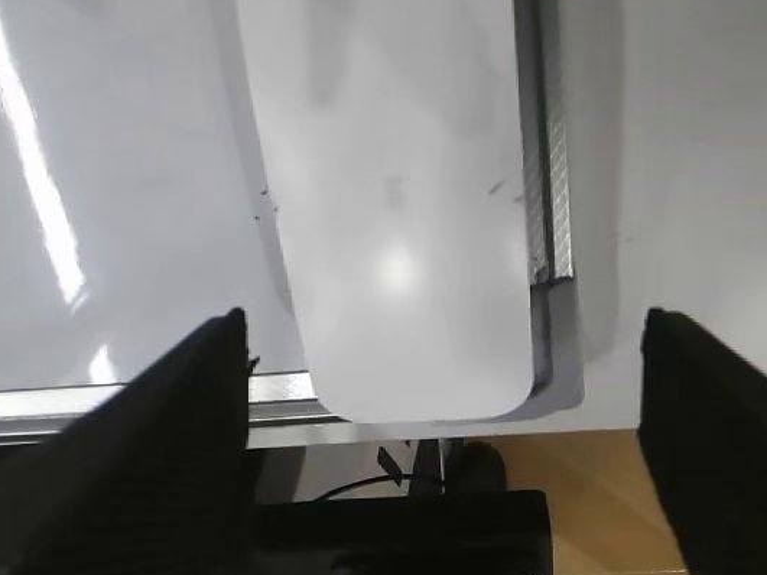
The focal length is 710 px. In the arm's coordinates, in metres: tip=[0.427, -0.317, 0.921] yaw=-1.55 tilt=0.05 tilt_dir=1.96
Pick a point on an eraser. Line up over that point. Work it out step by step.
Eraser: at (389, 168)
Where the gripper would land: (448, 216)
Offset right in the image ≈ -0.014 m
Offset up in the image ≈ 0.011 m
Image right, in the arm's axes = (cos(yaw), sin(yaw)) = (cos(-1.55), sin(-1.55)) = (0.021, -1.000)
Image up, in the arm's axes = (-sin(yaw), cos(yaw)) = (1.000, 0.021)
Move = offset right × image right + offset up × image up = -0.014 × (0.021, -1.000) + 0.011 × (1.000, 0.021) = (0.011, 0.014) m
Goal = tip + move = (0.427, -0.317) + (0.011, 0.014) = (0.438, -0.303) m
Distance to move = √(0.011² + 0.014²) = 0.018 m
Lined up already (within 0.02 m)? 0.018 < 0.02, so yes
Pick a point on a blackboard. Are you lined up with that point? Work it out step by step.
Blackboard: at (114, 109)
Where the gripper would land: (448, 216)
Offset right in the image ≈ -0.094 m
Offset up in the image ≈ 0.014 m
Image right, in the arm's axes = (cos(yaw), sin(yaw)) = (cos(-1.55), sin(-1.55)) = (0.021, -1.000)
Image up, in the arm's axes = (-sin(yaw), cos(yaw)) = (1.000, 0.021)
Move = offset right × image right + offset up × image up = -0.094 × (0.021, -1.000) + 0.014 × (1.000, 0.021) = (0.012, 0.094) m
Goal = tip + move = (0.427, -0.317) + (0.012, 0.094) = (0.439, -0.223) m
Distance to move = √(0.012² + 0.094²) = 0.095 m
Lined up (within 0.02 m)? 0.095 ≥ 0.02, so no
